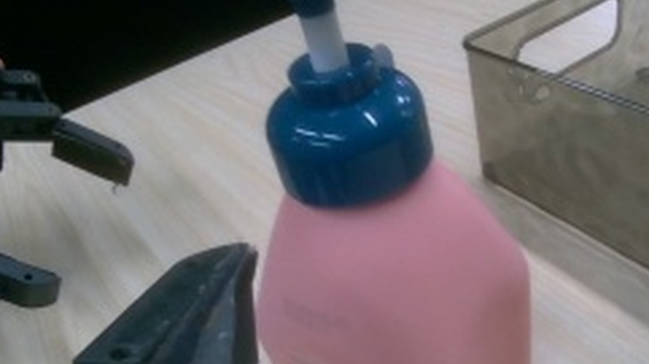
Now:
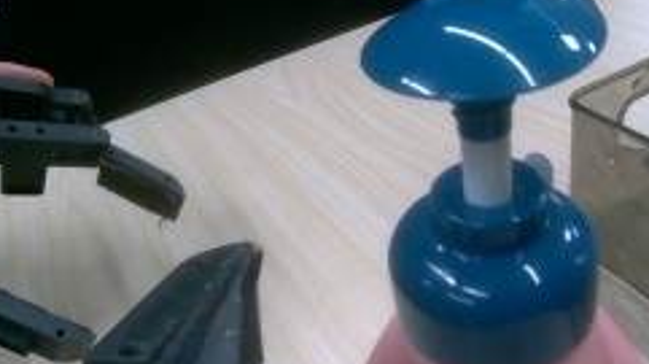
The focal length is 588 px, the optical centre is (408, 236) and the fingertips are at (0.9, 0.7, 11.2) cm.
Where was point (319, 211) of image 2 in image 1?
[260, 174]
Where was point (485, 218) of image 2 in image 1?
[329, 78]
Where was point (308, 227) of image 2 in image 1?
[250, 187]
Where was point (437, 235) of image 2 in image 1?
[300, 106]
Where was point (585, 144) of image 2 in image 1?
[484, 85]
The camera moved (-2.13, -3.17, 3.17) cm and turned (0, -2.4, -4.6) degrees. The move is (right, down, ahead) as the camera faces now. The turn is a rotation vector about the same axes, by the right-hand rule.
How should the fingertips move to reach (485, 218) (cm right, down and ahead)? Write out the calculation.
Same point in image 1: (329, 78)
Lens distortion: small
With the camera's turn undone = (329, 78) rotated by (0, 2.4, 4.6) degrees = (367, 74)
Parallax in y = 74 - 218 = -144 px
Pixels from centre = 74 - 236 = -162 px
Depth = (focal length * move down - pixels from centre * move ahead) / parallax = (588 * (-3.17) - (-162) * 3.17) / (-144) = (-1863.96 - (-513.54)) / (-144) = -1350.42 / (-144) = 9.4 cm
Right of the camera = (x - centre x) * depth / focal length = (485 - 408) * 9.4 / 588 = 1.2 cm
Down from the camera = (y - centre y) * depth / focal length = (218 - 236) * 9.4 / 588 = -0.3 cm
Offset = (right, down, depth) - fingertips = (1.2, -0.3, 9.4) - (0.9, 0.7, 11.2) = (0.3, -1.0, -1.8) cm
Would the fingertips close on that exact spot? maybe
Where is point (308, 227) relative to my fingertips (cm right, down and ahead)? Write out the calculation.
Same point in image 1: (250, 187)
Lens distortion: small
With the camera's turn undone = (250, 187) rotated by (0, 2.4, 4.6) degrees = (280, 176)
Parallax in y = 176 - 227 = -51 px
Pixels from centre = 176 - 236 = -60 px
Depth = (focal length * move down - pixels from centre * move ahead) / parallax = (588 * (-3.17) - (-60) * 3.17) / (-51) = (-1863.96 - (-190.2)) / (-51) = -1673.76 / (-51) = 32.8 cm
Right of the camera = (x - centre x) * depth / focal length = (308 - 408) * 32.8 / 588 = -5.6 cm
Down from the camera = (y - centre y) * depth / focal length = (227 - 236) * 32.8 / 588 = -0.5 cm
Offset = (right, down, depth) - fingertips = (-5.6, -0.5, 32.8) - (0.9, 0.7, 11.2) = (-6.5, -1.2, 21.6) cm
Would the fingertips close on that exact spot? no
